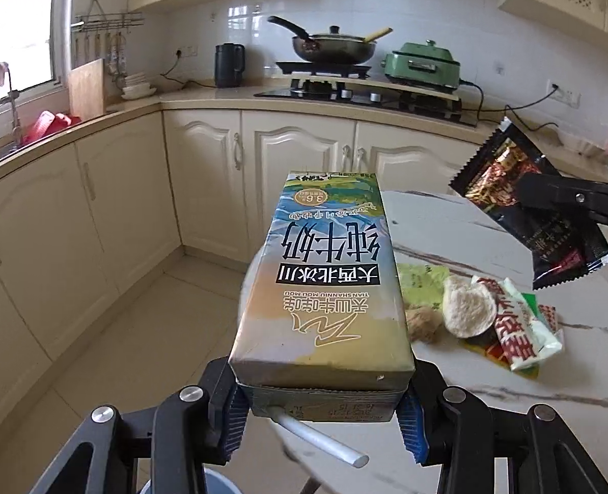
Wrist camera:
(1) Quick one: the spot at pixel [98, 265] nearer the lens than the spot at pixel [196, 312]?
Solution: yes
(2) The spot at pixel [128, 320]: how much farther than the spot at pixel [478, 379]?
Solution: My estimate is 95.6 cm.
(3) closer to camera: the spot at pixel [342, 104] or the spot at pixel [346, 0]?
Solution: The spot at pixel [342, 104], by the look of it.
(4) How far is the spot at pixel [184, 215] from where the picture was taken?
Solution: Maybe 132.9 cm.
